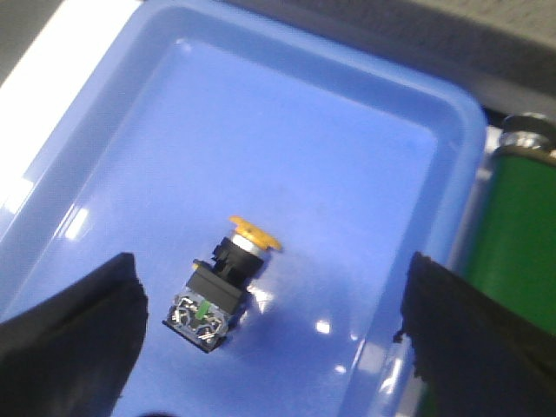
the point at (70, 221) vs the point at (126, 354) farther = point at (70, 221)
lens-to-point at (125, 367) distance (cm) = 9.4
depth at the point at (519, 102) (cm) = 26.1
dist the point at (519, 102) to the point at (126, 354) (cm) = 26.1
